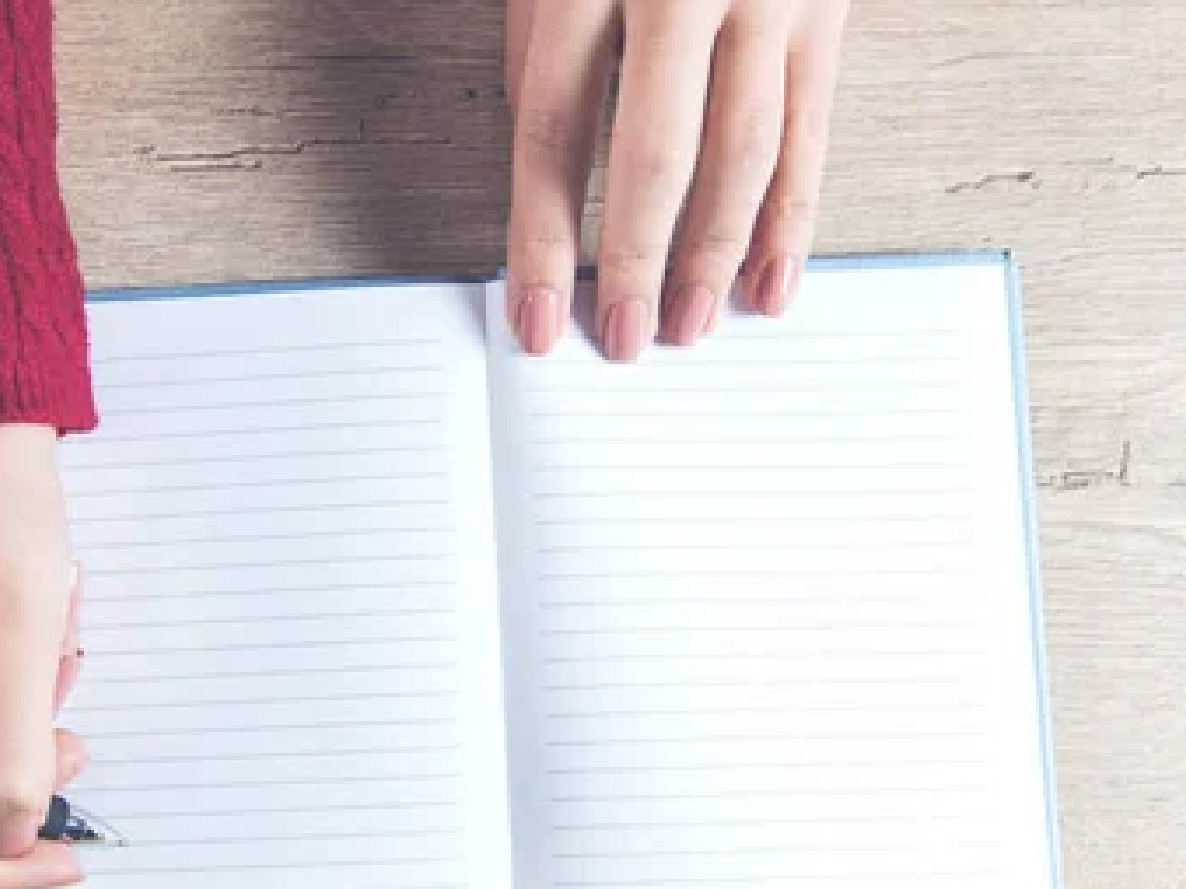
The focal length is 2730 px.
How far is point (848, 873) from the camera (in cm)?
64.3
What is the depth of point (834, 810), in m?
0.644
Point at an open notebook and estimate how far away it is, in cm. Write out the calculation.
Position in the image: (554, 656)
Edges: (71, 708), (1037, 603)
Apparent size = √((1037 - 71)² + (708 - 603)²) = 972 px
Actual size ≈ 23.1 cm
Depth = focal length · actual size / apparent size = 2730 · 23.1 / 972 = 64.9 cm
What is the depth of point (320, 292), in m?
0.658
